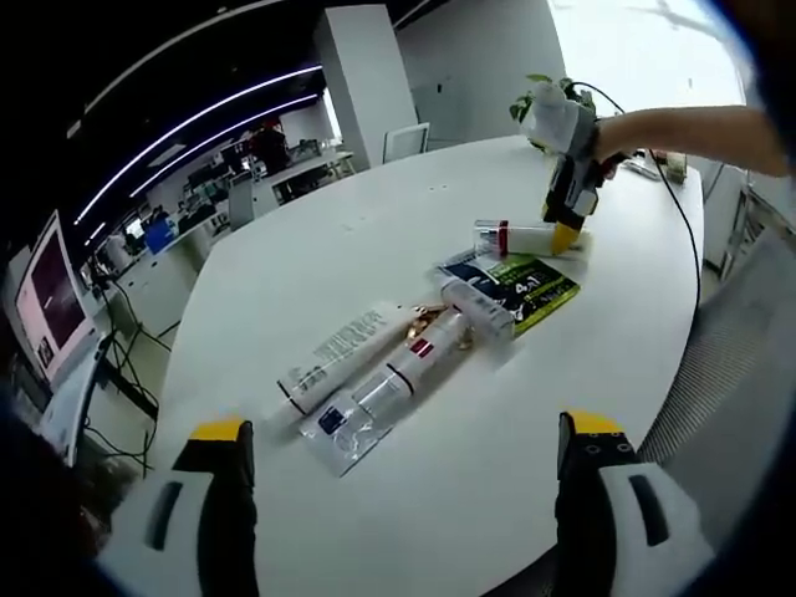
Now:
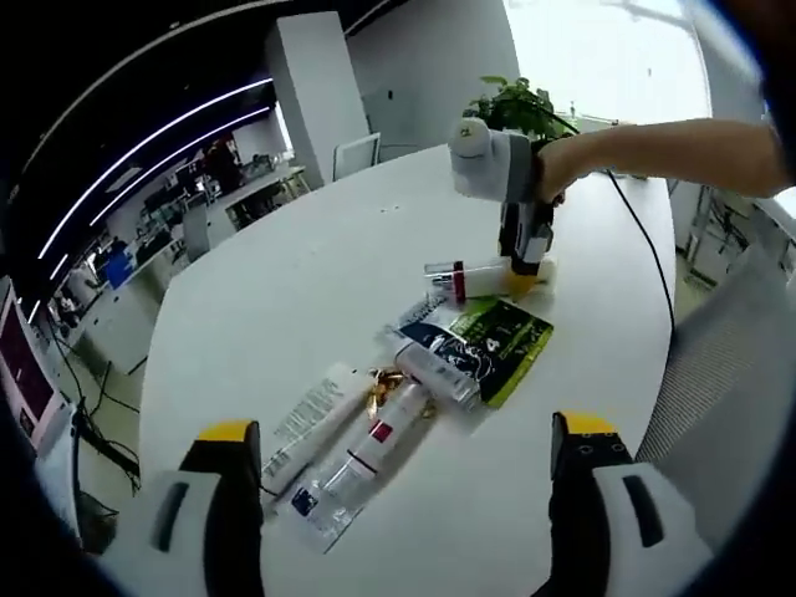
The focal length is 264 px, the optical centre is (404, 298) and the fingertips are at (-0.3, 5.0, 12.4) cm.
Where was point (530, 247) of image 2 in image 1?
[580, 198]
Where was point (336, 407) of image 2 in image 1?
[378, 333]
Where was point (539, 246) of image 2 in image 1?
[588, 200]
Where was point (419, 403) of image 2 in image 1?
[459, 330]
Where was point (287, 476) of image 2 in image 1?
[320, 394]
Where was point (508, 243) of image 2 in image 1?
[555, 203]
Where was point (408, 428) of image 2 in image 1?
[446, 352]
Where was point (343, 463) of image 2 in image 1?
[384, 378]
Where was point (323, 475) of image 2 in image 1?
[357, 394]
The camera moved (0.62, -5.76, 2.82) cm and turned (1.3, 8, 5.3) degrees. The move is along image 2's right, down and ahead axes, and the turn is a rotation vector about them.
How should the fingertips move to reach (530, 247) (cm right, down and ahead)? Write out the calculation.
In image 1: (580, 198)
Lens distortion: too large to triangulate
Depth by eye ≈ 23.1 cm
Right of the camera ≈ 12.2 cm
Down from the camera ≈ -4.9 cm
From the fingertips = (right, down, depth) - fingertips = (12.2, -4.9, 23.1) - (-0.3, 5.0, 12.4) = (12.5, -9.9, 10.7) cm
If I closed now, would that point be between the fingertips? no
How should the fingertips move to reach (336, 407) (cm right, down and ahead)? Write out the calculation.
In image 1: (378, 333)
Lens distortion: too large to triangulate
Depth by eye ≈ 22.3 cm
Right of the camera ≈ -6.2 cm
Down from the camera ≈ 10.0 cm
From the fingertips = (right, down, depth) - fingertips = (-6.2, 10.0, 22.3) - (-0.3, 5.0, 12.4) = (-5.9, 5.0, 9.9) cm
If I closed now, would that point be between the fingertips? no
